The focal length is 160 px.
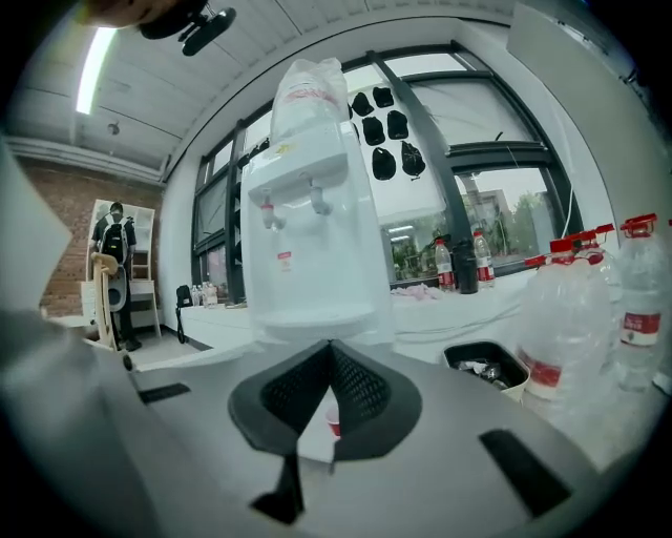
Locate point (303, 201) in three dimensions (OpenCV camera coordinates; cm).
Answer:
(-6.8, -13.7, 32.4)

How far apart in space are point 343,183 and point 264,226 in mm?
207

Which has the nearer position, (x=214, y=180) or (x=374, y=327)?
(x=374, y=327)

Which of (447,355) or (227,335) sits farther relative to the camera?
(227,335)

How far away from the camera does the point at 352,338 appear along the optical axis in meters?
0.249

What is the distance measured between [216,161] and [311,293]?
2.623 meters

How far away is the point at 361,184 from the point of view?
0.853 feet

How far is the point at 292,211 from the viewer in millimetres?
332

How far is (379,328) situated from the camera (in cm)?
24.2

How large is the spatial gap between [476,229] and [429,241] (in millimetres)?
279

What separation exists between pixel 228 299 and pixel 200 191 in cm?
159.2

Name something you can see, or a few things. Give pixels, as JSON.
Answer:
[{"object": "cup", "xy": [333, 423]}]

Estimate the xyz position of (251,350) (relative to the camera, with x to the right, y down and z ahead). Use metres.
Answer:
(-0.189, 0.192, 0.307)

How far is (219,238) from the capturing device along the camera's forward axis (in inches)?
54.15

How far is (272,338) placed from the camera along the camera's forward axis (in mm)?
296

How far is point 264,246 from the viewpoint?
0.347m

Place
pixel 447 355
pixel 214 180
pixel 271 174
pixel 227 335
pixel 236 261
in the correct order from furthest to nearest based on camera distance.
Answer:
1. pixel 214 180
2. pixel 236 261
3. pixel 227 335
4. pixel 447 355
5. pixel 271 174

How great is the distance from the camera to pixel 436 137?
676 mm
